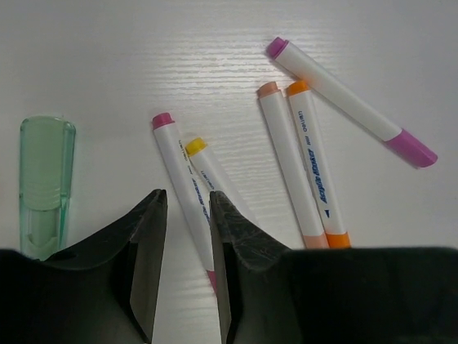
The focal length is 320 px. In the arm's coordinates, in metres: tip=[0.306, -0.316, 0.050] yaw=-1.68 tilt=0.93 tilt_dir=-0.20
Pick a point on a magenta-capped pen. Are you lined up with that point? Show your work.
Magenta-capped pen: at (179, 169)
Where the gripper would land, going straight down: (181, 192)
Offset right in the picture: about -0.001 m
Offset up in the picture: about 0.013 m
Picture right, in the arm's axes = (cos(yaw), sin(yaw)) = (cos(-1.68), sin(-1.68)) = (-0.109, -0.994)
Picture up, in the arm's axes = (-sin(yaw), cos(yaw)) = (0.994, -0.109)
Move = offset right * picture right + offset up * picture up = -0.001 * (-0.109, -0.994) + 0.013 * (0.994, -0.109) = (0.013, 0.000) m
Goal = tip + move = (0.306, -0.316) + (0.013, 0.000) = (0.319, -0.316) m
Length of the move = sqrt(0.013^2 + 0.000^2) = 0.013 m
Lined up (within 0.02 m)? 0.013 < 0.02, so yes
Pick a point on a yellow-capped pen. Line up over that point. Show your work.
Yellow-capped pen: at (207, 170)
Where the gripper would land, going straight down: (181, 192)
Offset right in the picture: about 0.015 m
Offset up in the picture: about 0.013 m
Picture right, in the arm's axes = (cos(yaw), sin(yaw)) = (cos(-1.68), sin(-1.68)) = (-0.109, -0.994)
Picture up, in the arm's axes = (-sin(yaw), cos(yaw)) = (0.994, -0.109)
Move = offset right * picture right + offset up * picture up = 0.015 * (-0.109, -0.994) + 0.013 * (0.994, -0.109) = (0.011, -0.016) m
Goal = tip + move = (0.306, -0.316) + (0.011, -0.016) = (0.317, -0.332) m
Length of the move = sqrt(0.011^2 + (-0.016)^2) = 0.019 m
Lined up before moving (within 0.02 m)? 0.019 < 0.02, so yes
